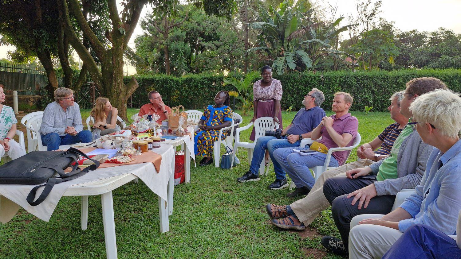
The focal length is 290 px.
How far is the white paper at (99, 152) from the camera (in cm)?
262.3
